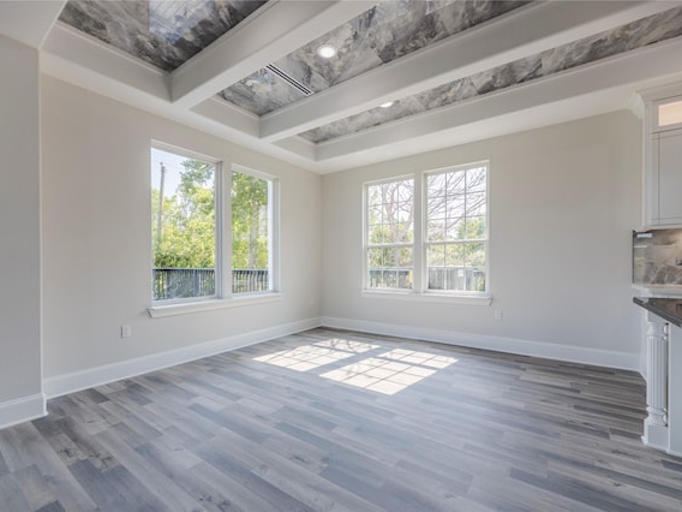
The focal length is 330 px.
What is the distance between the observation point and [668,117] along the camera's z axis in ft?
10.3

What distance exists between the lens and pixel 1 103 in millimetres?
2262

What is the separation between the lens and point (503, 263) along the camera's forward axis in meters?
4.24

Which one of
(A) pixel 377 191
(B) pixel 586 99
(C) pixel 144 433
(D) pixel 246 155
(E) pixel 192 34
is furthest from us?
(A) pixel 377 191

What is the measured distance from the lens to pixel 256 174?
4.78m

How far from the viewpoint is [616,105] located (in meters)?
3.45

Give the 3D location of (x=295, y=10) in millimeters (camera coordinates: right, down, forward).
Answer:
(-314, -1688, 2239)

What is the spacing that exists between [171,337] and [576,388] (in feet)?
13.3

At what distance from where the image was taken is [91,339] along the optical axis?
2.97 m

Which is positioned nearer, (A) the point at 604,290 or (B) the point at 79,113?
(B) the point at 79,113

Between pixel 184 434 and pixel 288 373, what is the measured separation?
1.31 meters

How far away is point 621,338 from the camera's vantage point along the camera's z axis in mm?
3600

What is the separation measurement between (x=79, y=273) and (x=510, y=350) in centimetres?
476

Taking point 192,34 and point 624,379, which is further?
point 624,379

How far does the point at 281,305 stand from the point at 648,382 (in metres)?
4.11

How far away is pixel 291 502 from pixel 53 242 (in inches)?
113

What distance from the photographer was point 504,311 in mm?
4212

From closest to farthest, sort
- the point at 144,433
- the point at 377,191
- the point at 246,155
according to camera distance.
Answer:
the point at 144,433 → the point at 246,155 → the point at 377,191

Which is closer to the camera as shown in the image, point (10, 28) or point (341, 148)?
point (10, 28)

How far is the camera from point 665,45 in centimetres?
278

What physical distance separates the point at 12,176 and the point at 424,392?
3.66m

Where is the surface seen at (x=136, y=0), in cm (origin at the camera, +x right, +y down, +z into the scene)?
(-146, -181, 227)

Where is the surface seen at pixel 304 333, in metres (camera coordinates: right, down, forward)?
(-0.60, 1.24, 5.22)
